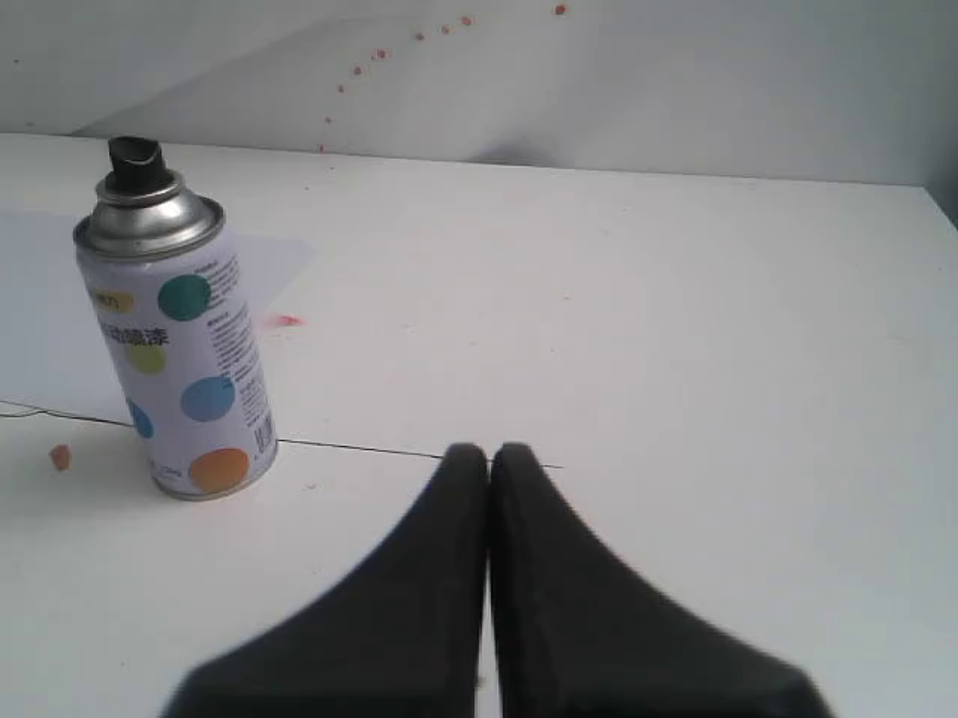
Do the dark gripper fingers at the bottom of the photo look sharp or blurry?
Blurry
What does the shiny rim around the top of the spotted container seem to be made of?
Metal
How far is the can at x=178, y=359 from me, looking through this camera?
31.0 cm
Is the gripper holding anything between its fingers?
No
